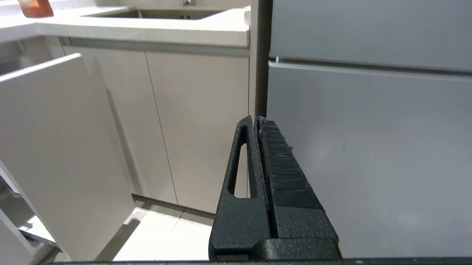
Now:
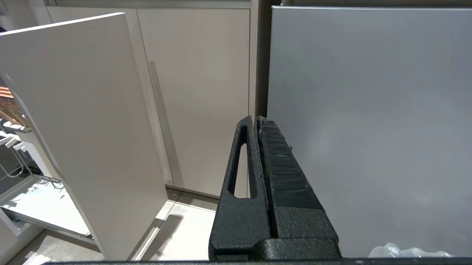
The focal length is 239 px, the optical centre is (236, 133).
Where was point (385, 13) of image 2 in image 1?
[367, 74]
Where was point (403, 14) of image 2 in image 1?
[382, 75]
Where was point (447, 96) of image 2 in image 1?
[423, 143]
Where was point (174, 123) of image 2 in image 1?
[179, 150]
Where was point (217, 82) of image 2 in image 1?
[218, 117]
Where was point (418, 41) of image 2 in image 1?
[396, 97]
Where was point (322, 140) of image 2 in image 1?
[315, 174]
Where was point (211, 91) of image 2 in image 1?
[214, 125]
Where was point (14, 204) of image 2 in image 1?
[30, 226]
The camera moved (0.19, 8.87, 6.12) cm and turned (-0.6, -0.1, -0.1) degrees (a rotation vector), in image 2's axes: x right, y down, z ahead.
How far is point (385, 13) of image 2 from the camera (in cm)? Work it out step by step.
In image 1: (367, 74)
Lens distortion: small
Without the rotation = (367, 74) rotated by (0.6, 0.1, 0.1) degrees = (368, 72)
Parallax in y = 72 − 13 = 59 px
Pixels from centre = 72 − 133 = -61 px
Depth = (focal length × move down − pixels from centre × move ahead) ÷ parallax = (239 × 8.87 − (-61) × 6.12) ÷ 59 = (2119.93 − (-373.32)) ÷ 59 = 2493.25 ÷ 59 = 42.3 cm
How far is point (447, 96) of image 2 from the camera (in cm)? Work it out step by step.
In image 1: (423, 143)
Lens distortion: small
Without the rotation = (423, 143) rotated by (0.6, 0.1, 0.1) degrees = (424, 141)
Parallax in y = 141 − 96 = 45 px
Pixels from centre = 141 − 133 = 8 px
Depth = (focal length × move down − pixels from centre × move ahead) ÷ parallax = (239 × 8.87 − 8 × 6.12) ÷ 45 = (2119.93 − 48.96) ÷ 45 = 2070.97 ÷ 45 = 46.0 cm
